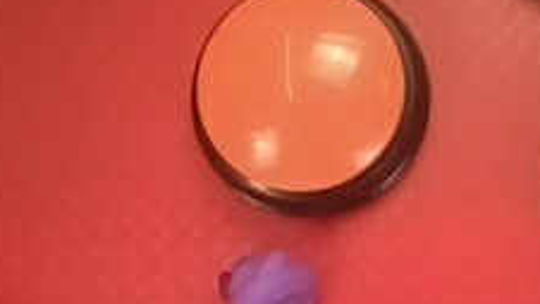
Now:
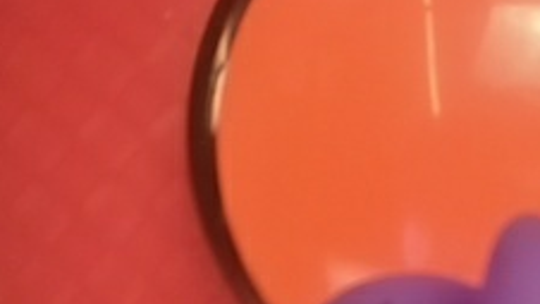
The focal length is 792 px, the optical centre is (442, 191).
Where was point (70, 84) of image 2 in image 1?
[164, 75]
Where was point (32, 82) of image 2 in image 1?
[148, 74]
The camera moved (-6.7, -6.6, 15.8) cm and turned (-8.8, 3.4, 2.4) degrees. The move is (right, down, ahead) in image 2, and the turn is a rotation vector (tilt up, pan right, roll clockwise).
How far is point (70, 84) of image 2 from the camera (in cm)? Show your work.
In image 1: (164, 75)
Lens distortion: too large to triangulate
Depth by eye ≈ 12.1 cm
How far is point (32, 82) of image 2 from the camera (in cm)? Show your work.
In image 1: (148, 74)
Lens distortion: too large to triangulate
Depth by eye ≈ 12.0 cm
